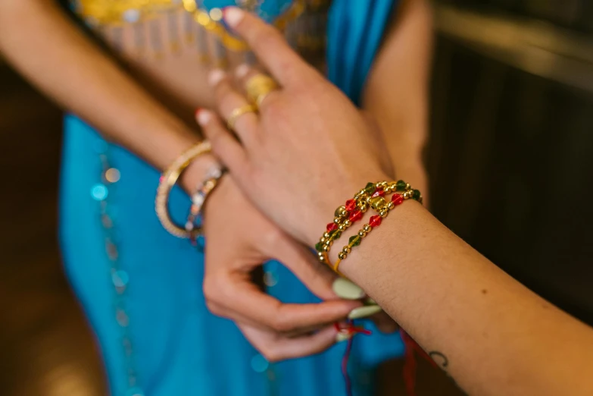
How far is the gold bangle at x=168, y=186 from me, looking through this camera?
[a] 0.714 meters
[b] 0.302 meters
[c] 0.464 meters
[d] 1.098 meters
[c] 0.464 meters
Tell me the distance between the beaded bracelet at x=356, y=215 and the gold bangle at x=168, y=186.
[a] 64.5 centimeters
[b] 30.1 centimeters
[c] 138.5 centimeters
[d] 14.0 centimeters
[d] 14.0 centimeters
